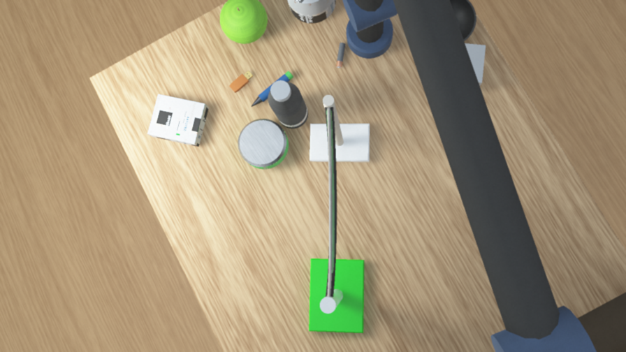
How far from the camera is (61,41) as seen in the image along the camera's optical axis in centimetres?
183.7

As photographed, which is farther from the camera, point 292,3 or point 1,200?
point 1,200

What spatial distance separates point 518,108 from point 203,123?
1.802 feet

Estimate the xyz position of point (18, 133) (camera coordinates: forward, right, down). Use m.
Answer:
(1.809, -0.904, -0.132)

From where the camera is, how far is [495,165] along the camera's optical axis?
0.503 m

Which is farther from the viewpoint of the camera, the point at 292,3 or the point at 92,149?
the point at 92,149

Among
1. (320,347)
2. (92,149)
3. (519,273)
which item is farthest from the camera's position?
(92,149)

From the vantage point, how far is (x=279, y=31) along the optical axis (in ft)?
3.513

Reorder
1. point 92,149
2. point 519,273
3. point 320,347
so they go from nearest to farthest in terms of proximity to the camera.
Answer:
point 519,273
point 320,347
point 92,149

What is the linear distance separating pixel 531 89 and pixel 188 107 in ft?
3.485

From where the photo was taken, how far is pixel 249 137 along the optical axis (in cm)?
101.3

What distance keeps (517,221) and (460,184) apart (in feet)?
0.188

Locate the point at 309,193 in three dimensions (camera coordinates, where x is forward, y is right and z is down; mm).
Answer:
(1025, -7, 31)

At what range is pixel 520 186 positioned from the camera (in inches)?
39.03

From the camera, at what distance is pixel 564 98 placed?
1.663 m

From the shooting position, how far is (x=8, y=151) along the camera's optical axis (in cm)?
180.4

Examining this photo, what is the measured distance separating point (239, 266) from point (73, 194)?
95.7cm

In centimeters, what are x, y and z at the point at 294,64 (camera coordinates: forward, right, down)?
(105.9, -3.3, -20.0)

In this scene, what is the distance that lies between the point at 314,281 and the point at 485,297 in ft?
0.932

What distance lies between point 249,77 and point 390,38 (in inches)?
10.21

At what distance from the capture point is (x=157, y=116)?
1042 mm

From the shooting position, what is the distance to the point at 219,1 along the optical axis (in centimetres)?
180.4

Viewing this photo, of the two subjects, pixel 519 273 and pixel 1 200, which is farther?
pixel 1 200
